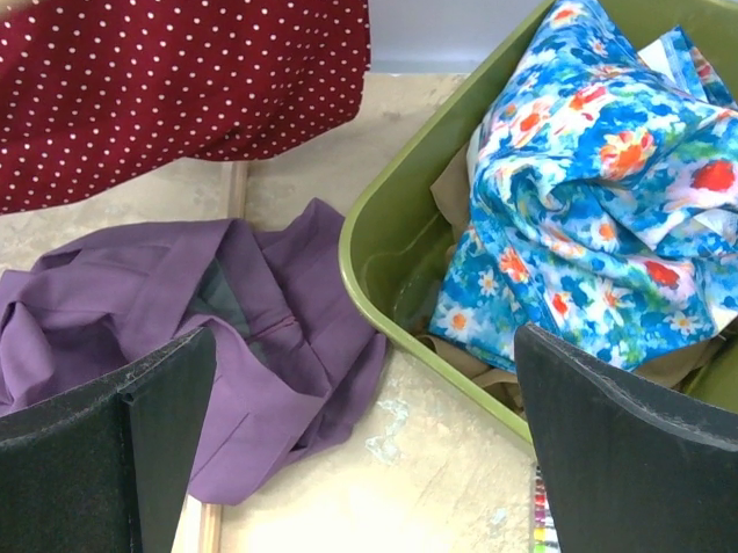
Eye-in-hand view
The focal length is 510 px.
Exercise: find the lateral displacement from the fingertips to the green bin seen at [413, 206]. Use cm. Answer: 3.9 cm to the right.
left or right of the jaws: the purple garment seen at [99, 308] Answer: Left.
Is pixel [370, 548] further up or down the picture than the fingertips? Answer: Down.
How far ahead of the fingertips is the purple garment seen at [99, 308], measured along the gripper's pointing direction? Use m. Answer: 0.156 m.
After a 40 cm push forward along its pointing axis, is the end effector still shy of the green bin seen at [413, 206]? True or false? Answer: False.
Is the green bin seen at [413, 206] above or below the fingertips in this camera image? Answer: Above.
